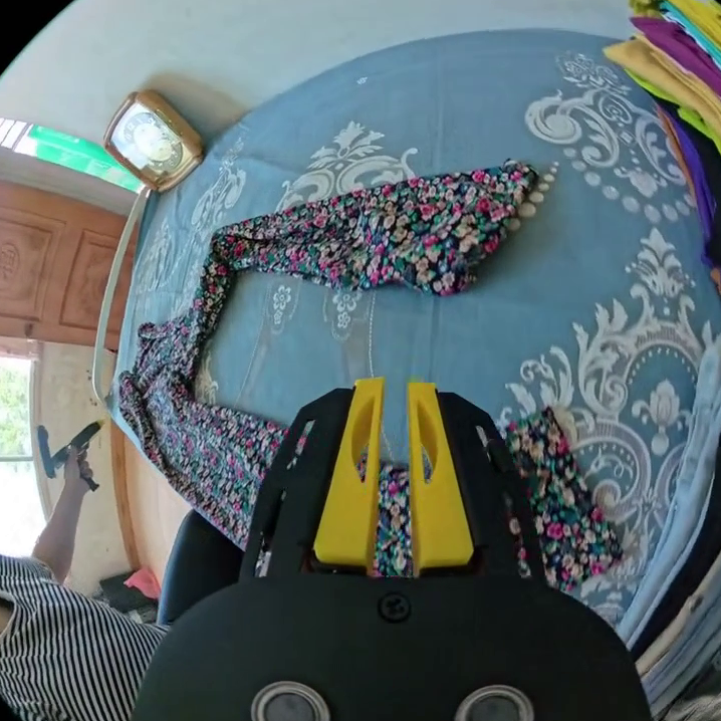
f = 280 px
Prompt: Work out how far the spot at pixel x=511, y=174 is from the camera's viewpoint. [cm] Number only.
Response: 18.1

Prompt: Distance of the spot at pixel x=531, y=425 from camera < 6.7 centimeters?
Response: No.

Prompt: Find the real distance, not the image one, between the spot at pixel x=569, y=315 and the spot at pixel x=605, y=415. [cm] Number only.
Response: 7.1

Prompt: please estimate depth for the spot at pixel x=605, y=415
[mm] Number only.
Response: 137

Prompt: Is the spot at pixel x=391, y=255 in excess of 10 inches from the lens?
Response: No.

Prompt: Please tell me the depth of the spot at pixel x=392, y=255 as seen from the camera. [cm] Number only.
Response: 20.8

